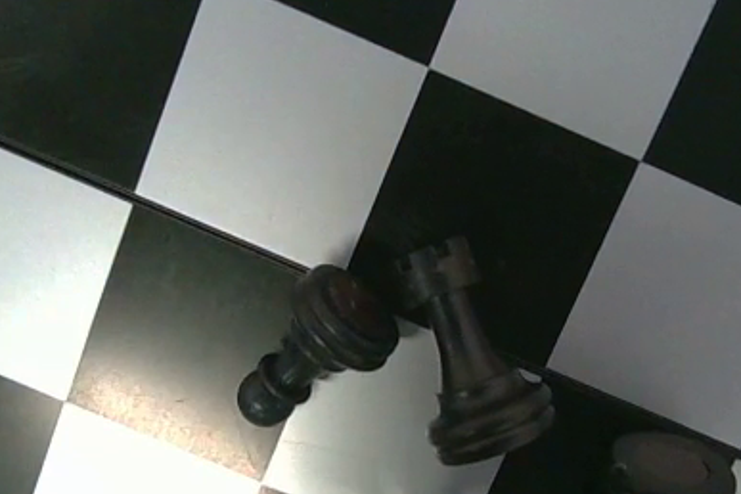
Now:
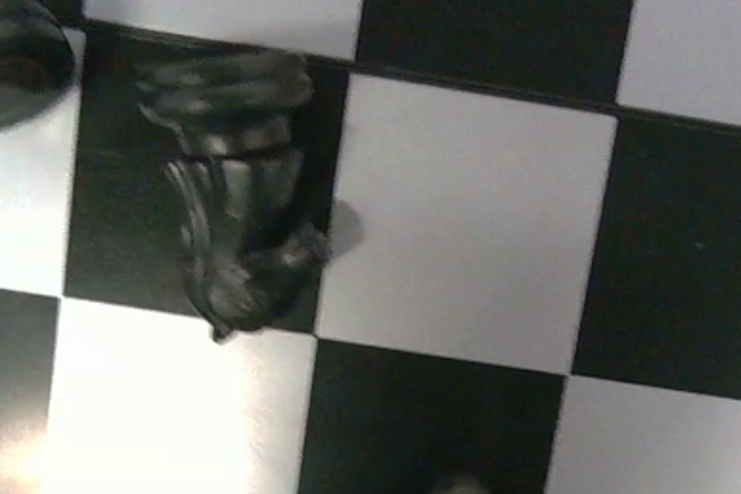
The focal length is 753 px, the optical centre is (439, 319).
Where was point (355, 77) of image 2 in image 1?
[737, 462]
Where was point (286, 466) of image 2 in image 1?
out of view
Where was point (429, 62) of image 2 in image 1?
out of view
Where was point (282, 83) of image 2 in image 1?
out of view
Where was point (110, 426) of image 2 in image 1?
out of view
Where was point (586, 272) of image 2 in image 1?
out of view
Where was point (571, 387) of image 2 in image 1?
out of view
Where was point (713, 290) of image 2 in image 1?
out of view
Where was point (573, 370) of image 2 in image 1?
out of view
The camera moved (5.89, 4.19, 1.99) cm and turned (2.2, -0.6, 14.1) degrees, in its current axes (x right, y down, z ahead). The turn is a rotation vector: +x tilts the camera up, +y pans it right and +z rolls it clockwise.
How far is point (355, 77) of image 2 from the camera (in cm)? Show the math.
In image 1: (737, 462)
Lens distortion: small
Without the rotation = (737, 462) rotated by (-2.2, 0.6, -14.1) degrees = (778, 414)
Disparity in x = 778 − 355 = 423 px
Pixels from centre = 778 − 439 = 339 px
Depth = (focal length × move right − pixels from centre × move ahead) ÷ disparity = (753 × 5.89 − 339 × 1.99) ÷ 423 = (4435.17 − 674.61) ÷ 423 = 3760.56 ÷ 423 = 8.9 cm
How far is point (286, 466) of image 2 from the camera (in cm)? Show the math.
In image 1: out of view, so can't triangulate
Depth by eye ≈ 9.5 cm
